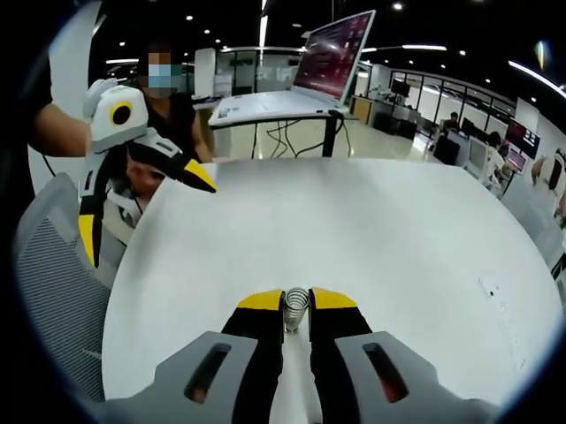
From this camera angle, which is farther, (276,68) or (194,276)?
(276,68)

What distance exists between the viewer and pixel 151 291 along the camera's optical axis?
171 millimetres

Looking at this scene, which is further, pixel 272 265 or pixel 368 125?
pixel 368 125

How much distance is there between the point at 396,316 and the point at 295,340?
0.119 m

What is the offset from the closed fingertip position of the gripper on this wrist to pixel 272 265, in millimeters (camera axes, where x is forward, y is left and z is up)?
(100, 25, -8)

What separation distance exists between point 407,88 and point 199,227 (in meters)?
5.299

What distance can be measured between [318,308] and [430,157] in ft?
15.212

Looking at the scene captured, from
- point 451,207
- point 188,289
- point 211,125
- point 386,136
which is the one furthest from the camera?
point 386,136

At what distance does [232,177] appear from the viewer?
39.4 cm

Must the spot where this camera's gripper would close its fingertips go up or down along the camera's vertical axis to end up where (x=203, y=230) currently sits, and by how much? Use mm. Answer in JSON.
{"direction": "up", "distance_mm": 30}

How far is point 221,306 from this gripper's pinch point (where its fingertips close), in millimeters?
104

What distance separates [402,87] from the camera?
3304 mm

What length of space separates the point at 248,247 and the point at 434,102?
253.58 inches

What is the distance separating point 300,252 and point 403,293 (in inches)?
5.94

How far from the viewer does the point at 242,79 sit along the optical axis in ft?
14.407

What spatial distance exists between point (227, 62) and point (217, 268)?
6.147 metres

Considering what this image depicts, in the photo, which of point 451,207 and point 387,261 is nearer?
point 387,261

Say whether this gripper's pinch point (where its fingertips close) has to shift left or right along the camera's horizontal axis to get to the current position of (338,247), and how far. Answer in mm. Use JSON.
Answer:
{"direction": "right", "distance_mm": 63}

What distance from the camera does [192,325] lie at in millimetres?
152

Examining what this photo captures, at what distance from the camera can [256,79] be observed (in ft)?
14.583

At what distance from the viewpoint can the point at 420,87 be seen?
3832 millimetres

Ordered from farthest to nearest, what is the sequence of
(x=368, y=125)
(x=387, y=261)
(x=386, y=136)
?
(x=368, y=125) → (x=386, y=136) → (x=387, y=261)

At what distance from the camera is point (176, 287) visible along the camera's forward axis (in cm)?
18.5

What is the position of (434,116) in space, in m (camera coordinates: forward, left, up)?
(3.845, -4.323, 2.789)

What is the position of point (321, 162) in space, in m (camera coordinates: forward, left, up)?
(0.471, -0.081, 0.122)

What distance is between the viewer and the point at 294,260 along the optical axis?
0.766 feet

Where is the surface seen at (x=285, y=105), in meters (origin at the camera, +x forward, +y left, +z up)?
(0.334, 0.010, 0.207)
